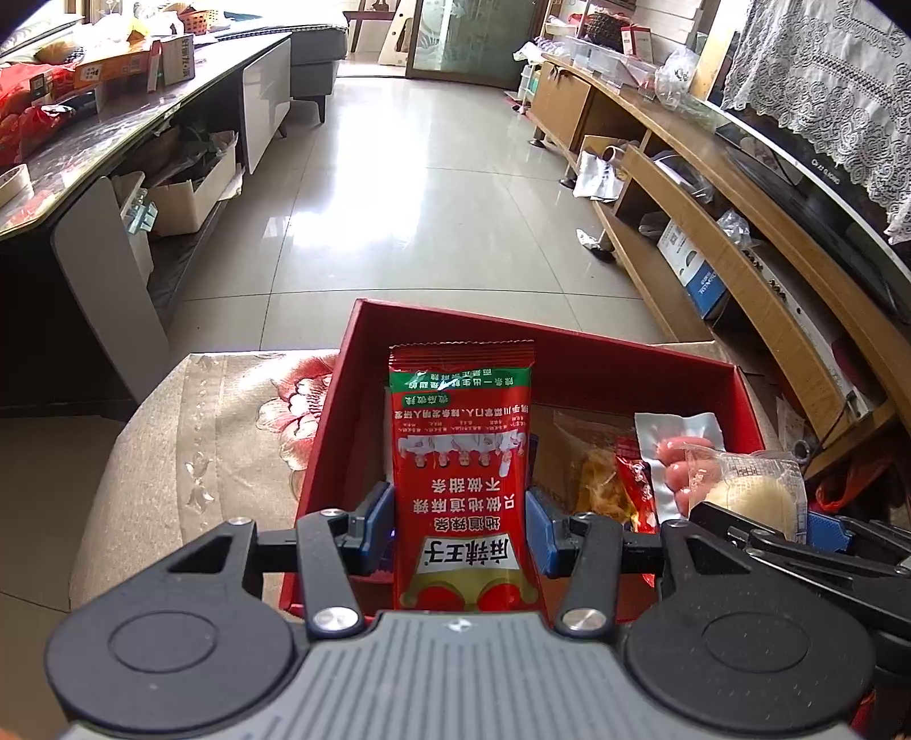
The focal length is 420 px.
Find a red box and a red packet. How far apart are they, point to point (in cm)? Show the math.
Red box: at (511, 325), depth ~ 25.6 cm
Red packet: at (462, 473), depth ~ 14.7 cm
Gap across the image ~ 7.7 cm
Depth gap = 25.6 - 14.7 = 10.9 cm
Straight-line distance = sqrt(gap across the image**2 + depth gap**2) = sqrt(7.7**2 + 10.9**2) = 13.3 cm
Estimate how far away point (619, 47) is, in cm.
95.7
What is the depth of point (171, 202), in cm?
52.3
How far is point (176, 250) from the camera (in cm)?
55.9
